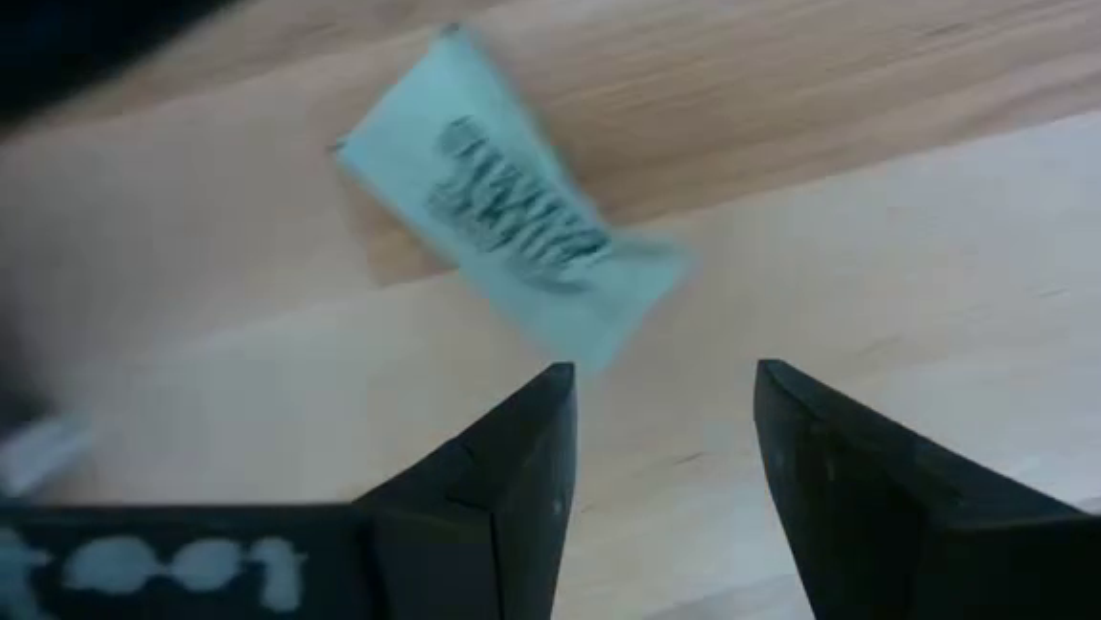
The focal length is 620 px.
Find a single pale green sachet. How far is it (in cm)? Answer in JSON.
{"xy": [507, 221], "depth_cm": 11.8}
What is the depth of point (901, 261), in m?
0.124
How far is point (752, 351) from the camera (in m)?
0.131
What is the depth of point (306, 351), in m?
0.131
